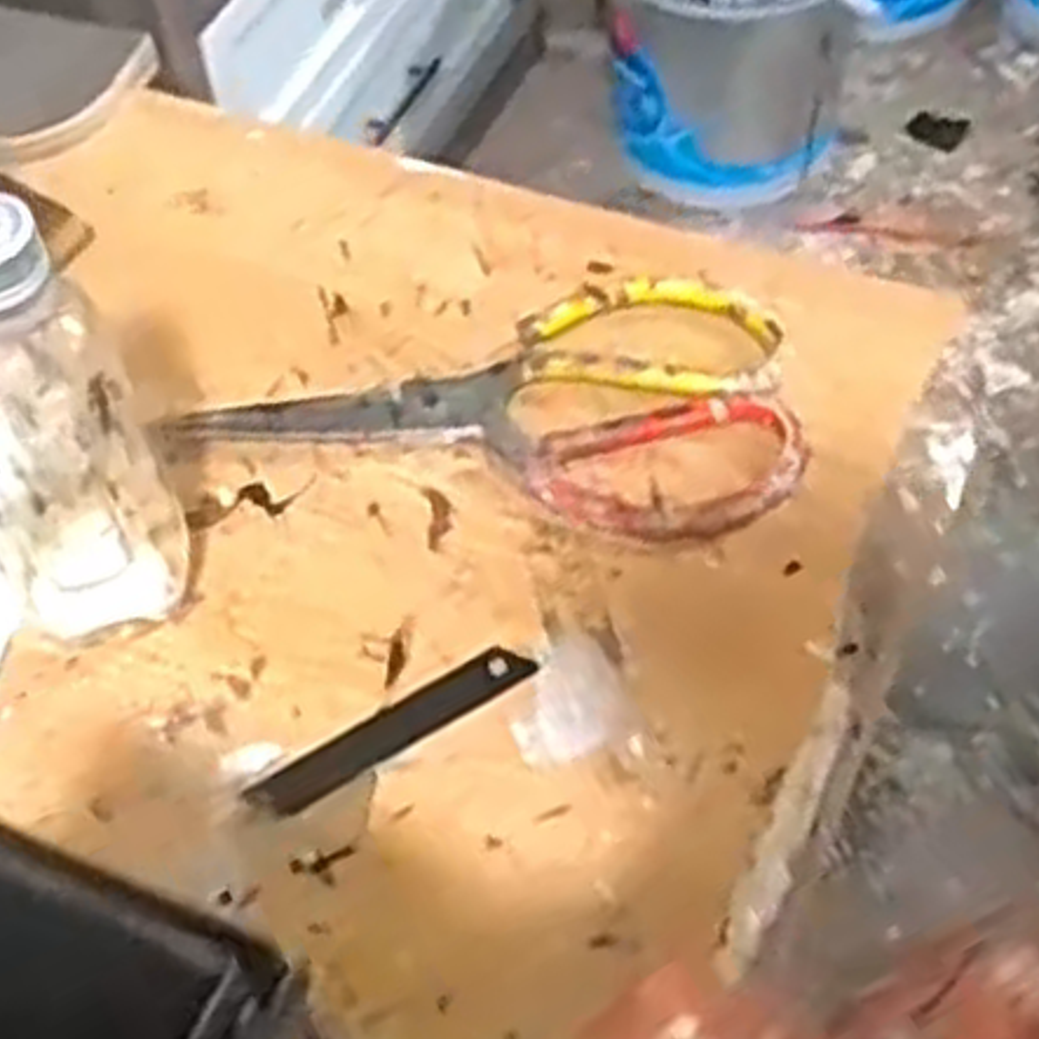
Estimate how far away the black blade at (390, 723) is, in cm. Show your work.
Endpoints: (254, 810), (523, 654)
Real span ~ 10.0 cm
Apparent span = sqrt((523 - 254)**2 + (810 - 654)**2) = 311 px
Focal length ~ 1600 px
Distance from the camera = focal length * real span / apparent span = 1600 * 10.0 / 311 = 51.4 cm
